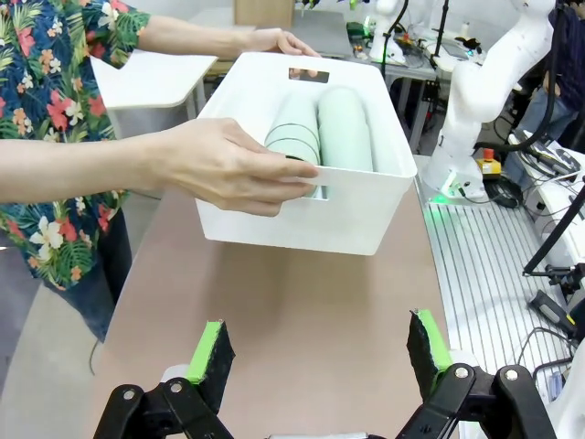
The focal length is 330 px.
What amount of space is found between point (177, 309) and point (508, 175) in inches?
46.33

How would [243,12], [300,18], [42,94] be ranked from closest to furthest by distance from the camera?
1. [42,94]
2. [243,12]
3. [300,18]

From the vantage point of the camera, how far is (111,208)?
693mm

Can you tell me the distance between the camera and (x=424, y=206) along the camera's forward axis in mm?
948

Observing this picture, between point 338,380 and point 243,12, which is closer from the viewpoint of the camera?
point 338,380

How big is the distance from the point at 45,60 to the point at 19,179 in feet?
0.881

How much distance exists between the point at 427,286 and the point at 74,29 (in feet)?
2.710

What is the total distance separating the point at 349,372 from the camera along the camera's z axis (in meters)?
0.490

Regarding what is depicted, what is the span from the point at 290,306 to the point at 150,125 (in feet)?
7.397

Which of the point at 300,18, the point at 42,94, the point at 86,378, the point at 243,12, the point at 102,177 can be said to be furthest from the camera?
the point at 300,18

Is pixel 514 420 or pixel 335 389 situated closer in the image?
pixel 514 420

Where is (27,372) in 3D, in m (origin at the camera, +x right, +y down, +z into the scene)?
(-1.400, 0.771, 1.196)

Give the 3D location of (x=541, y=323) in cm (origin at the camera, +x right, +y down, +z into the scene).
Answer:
(65.9, 26.0, 68.1)

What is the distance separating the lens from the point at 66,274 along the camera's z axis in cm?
55.4

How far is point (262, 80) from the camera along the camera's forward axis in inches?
23.15

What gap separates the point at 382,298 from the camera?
0.583m

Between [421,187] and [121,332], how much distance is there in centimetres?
91.6

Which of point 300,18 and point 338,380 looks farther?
point 300,18

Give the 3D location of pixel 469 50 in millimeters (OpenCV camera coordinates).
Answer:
(1360, -1361, 2074)

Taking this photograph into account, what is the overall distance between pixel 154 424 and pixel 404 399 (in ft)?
1.583

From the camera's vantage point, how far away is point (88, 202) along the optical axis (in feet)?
1.976

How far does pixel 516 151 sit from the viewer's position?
1010 mm

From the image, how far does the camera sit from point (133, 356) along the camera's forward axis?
0.484 m
